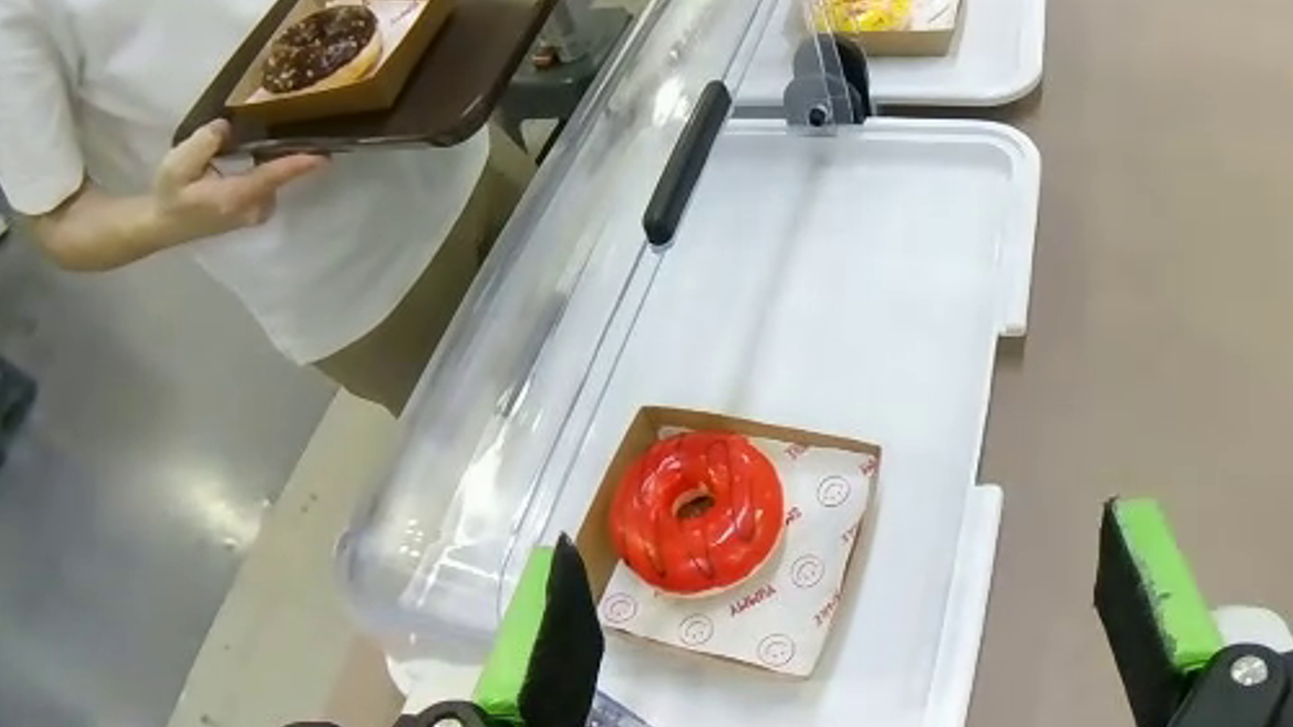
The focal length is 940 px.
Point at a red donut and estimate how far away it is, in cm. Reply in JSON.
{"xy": [696, 518], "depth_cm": 47.0}
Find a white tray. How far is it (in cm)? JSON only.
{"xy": [857, 265], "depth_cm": 60.1}
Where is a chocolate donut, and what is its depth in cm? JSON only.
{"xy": [324, 40], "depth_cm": 54.8}
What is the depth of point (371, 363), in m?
0.813
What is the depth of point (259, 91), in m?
0.532
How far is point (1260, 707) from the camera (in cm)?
8.2
